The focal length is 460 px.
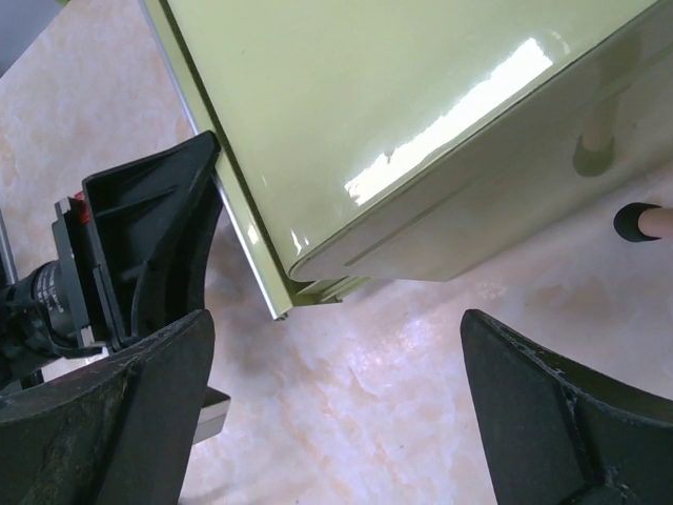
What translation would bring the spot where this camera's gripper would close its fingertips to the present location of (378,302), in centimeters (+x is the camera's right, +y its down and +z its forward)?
(2.7, 1.1, 14.6)

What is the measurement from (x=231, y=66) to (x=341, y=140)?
0.044 meters

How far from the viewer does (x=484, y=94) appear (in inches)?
3.51

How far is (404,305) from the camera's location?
28.7 cm

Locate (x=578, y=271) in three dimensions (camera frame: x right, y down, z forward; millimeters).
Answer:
(133, 11, 244)

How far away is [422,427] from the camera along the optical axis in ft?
0.907

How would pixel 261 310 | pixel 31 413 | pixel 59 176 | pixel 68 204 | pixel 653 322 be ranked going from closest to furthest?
1. pixel 31 413
2. pixel 653 322
3. pixel 68 204
4. pixel 261 310
5. pixel 59 176

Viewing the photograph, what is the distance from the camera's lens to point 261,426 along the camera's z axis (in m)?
0.328

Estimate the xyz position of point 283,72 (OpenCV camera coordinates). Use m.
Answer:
(-0.014, -0.046, 0.117)

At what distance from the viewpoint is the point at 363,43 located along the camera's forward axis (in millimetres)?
104

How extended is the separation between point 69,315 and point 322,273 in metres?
0.200

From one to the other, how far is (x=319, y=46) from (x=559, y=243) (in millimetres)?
195

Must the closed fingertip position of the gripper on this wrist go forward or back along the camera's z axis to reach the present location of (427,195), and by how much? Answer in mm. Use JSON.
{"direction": "back", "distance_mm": 39}

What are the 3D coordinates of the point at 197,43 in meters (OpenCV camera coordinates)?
(-0.041, -0.062, 0.136)

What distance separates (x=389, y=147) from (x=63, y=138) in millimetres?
459

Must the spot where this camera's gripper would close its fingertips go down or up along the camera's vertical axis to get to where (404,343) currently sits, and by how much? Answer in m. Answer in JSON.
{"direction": "down", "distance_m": 0.036}

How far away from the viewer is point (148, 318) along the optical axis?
0.249m

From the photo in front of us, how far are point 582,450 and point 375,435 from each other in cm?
23.3

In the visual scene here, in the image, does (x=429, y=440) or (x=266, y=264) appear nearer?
(x=266, y=264)

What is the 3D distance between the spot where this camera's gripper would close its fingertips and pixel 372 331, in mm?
151

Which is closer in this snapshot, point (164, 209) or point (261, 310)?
point (164, 209)

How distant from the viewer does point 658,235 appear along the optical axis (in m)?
0.200

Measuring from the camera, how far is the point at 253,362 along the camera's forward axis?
335 millimetres

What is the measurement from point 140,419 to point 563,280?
22.7 cm

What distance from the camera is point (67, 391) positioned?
81 millimetres

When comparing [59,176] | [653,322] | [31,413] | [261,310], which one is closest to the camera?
[31,413]

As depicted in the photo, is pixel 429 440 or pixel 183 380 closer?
pixel 183 380
